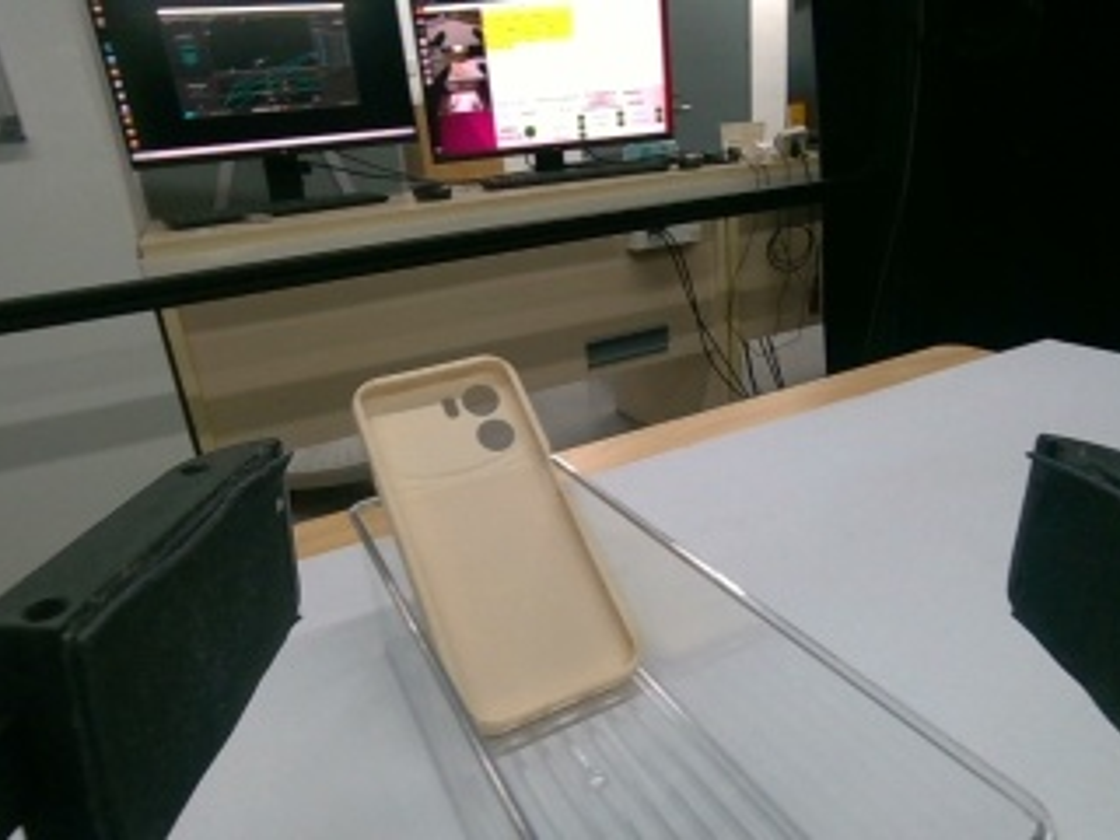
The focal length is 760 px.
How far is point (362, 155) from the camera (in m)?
2.028
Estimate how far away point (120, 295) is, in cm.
99.7
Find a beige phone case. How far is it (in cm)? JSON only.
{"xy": [523, 614], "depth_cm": 32.0}
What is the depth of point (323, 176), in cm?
202.5
